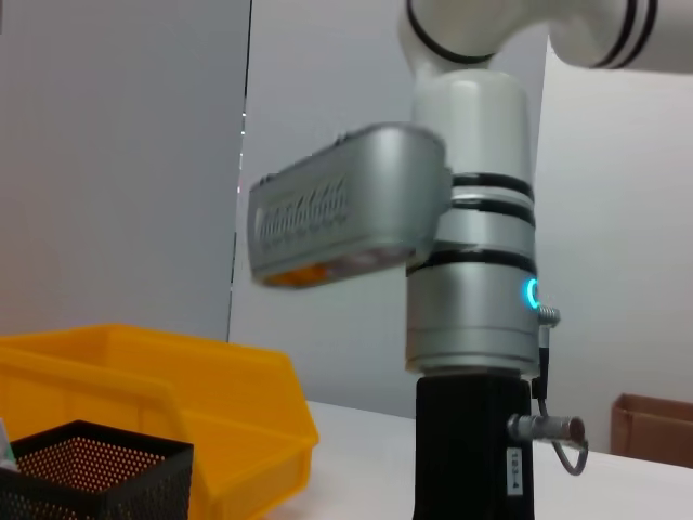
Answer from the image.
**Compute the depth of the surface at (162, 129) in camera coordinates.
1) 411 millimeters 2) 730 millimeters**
2

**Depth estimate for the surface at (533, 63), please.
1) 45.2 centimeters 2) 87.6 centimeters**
2

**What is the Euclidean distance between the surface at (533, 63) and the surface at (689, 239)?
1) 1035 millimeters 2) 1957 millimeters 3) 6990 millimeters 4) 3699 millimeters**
2

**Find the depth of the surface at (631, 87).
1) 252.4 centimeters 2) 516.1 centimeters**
1

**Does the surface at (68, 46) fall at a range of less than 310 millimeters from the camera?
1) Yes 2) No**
2

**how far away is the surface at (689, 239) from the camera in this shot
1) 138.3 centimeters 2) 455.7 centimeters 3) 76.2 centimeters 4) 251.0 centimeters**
4

